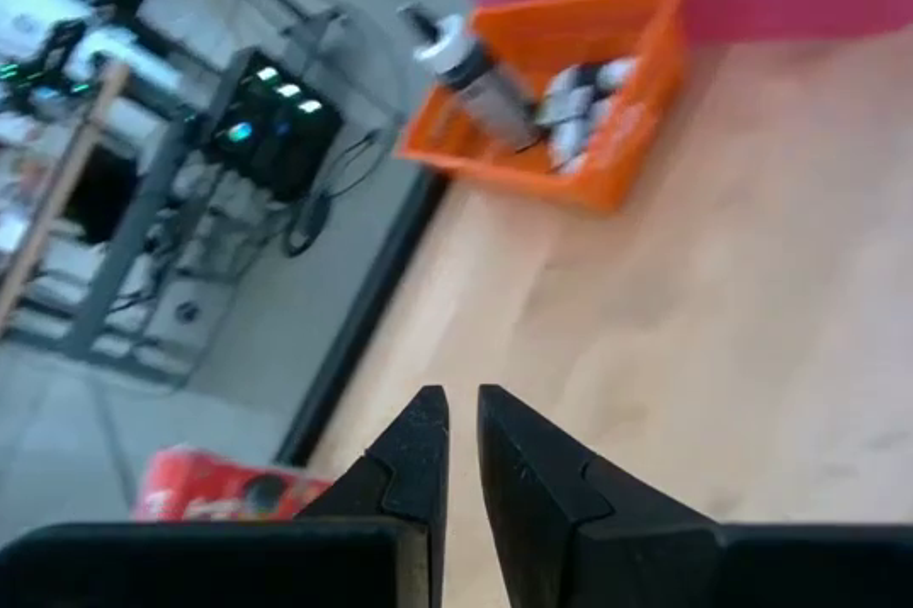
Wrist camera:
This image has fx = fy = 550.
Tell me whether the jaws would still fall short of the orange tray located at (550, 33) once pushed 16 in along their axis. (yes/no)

No.

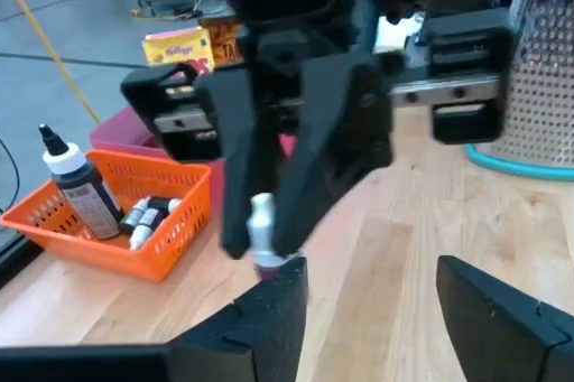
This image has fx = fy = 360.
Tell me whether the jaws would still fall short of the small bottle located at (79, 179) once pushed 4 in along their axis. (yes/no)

Yes.

